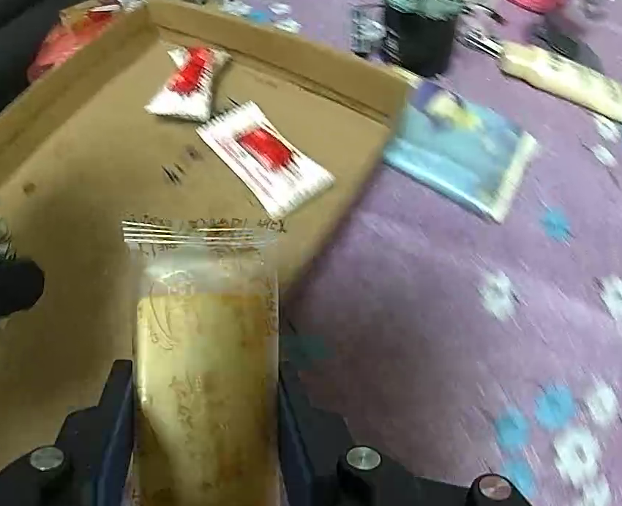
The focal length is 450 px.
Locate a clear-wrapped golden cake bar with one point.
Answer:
(203, 385)

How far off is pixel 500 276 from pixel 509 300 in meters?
0.01

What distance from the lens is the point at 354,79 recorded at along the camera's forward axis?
23.8 cm

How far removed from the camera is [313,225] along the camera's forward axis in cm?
21.9

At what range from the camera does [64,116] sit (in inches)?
10.09

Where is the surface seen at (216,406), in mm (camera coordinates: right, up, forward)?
(-21, -36, 101)

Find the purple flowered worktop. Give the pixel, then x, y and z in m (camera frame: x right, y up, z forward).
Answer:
[536,275], at (0.120, -0.011, 0.215)

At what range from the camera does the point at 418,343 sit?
0.20 metres

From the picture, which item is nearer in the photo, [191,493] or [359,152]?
[191,493]

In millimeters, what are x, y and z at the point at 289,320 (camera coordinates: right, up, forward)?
(-9, -30, 204)

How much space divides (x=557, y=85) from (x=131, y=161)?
0.30 m

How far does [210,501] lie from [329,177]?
6.39 inches

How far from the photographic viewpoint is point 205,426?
99mm

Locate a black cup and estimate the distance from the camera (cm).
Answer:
[418, 25], 26.0 cm

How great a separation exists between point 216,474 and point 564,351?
0.582 feet

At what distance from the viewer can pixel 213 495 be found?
9.5cm

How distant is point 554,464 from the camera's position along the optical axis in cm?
16.7

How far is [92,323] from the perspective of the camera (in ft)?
0.63

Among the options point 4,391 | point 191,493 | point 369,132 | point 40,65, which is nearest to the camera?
point 191,493

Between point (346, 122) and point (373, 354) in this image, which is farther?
point (346, 122)
